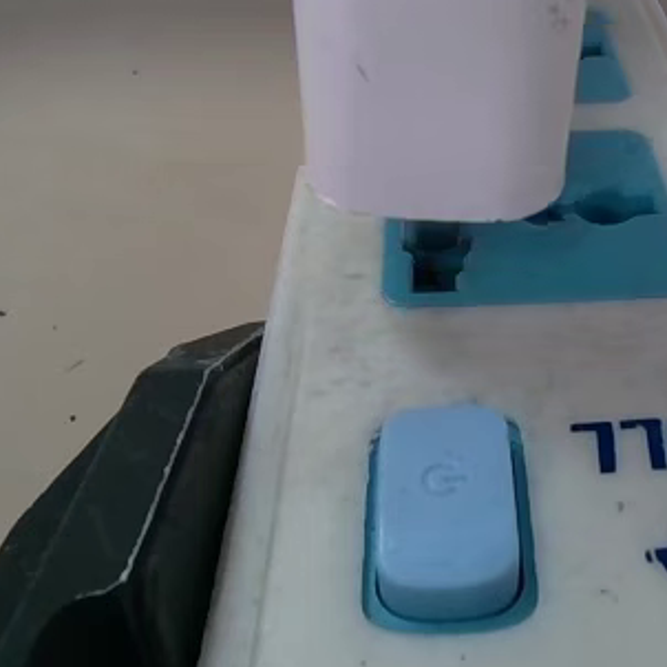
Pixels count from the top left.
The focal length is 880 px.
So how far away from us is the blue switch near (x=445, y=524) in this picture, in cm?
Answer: ~6.6 cm
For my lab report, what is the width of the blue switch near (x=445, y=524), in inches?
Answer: ~0.4 in
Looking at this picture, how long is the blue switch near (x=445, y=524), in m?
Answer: ~0.017 m
